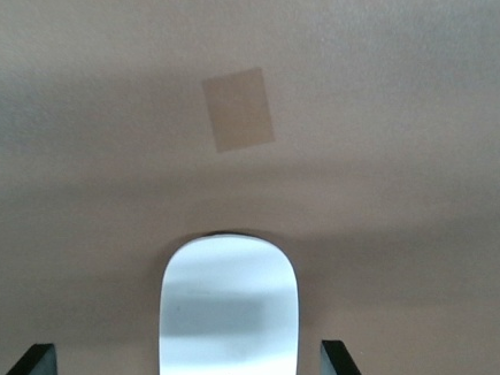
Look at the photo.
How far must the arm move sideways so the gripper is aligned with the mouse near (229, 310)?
Roughly 0.6 inches to the right.

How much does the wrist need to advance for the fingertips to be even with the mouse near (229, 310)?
Looks like 0.9 inches.

